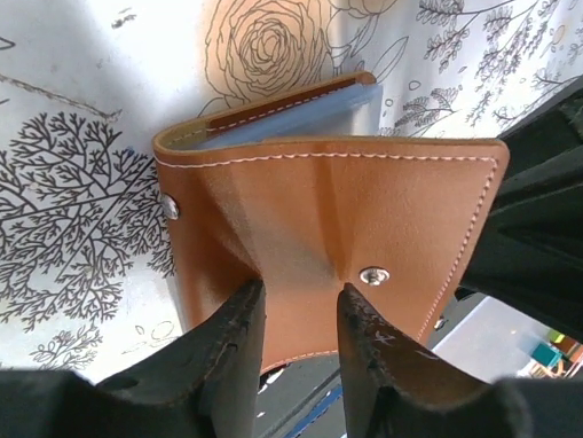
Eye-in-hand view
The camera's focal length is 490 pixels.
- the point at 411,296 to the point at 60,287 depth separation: 1 inch
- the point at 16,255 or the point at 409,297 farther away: The point at 409,297
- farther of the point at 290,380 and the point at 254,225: The point at 290,380
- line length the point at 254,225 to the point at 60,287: 2 inches
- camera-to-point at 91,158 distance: 4 inches
